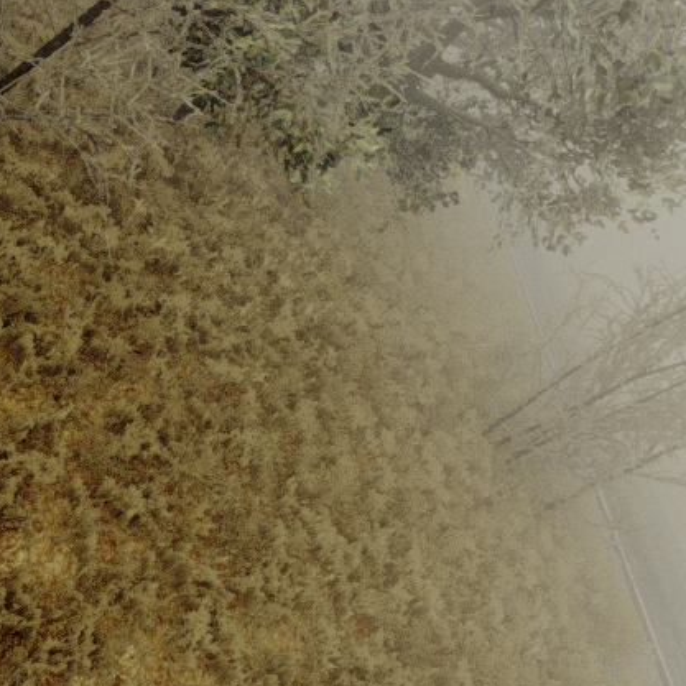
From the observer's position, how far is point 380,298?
12811 millimetres

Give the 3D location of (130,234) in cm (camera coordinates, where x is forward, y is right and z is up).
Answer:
(780, -314, 164)

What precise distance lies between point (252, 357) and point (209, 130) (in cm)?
516

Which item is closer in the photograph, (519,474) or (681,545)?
(519,474)

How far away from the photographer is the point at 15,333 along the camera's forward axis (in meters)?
5.70

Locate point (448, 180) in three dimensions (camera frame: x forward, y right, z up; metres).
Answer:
(24.82, 5.14, 7.97)

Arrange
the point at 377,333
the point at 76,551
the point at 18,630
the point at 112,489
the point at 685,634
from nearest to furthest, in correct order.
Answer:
the point at 18,630, the point at 76,551, the point at 112,489, the point at 377,333, the point at 685,634

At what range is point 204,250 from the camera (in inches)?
344

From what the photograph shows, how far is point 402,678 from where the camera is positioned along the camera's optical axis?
6.88 m

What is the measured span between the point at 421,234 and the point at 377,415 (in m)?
8.47

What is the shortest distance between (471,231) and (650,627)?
15.3 m

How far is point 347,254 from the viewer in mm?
11674

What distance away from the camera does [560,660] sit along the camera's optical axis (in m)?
10.0

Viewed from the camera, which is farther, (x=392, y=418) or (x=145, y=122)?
(x=392, y=418)

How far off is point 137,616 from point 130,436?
174 cm

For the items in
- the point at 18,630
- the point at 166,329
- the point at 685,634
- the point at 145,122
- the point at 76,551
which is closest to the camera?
the point at 18,630

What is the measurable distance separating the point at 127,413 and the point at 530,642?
319 inches

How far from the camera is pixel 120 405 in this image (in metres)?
6.17

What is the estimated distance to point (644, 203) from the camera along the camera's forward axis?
24.2 feet

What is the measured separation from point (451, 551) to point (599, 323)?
32.3m

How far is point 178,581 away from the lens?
5854 mm

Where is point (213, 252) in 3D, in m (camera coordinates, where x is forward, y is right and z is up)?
(9.29, -2.29, 1.64)
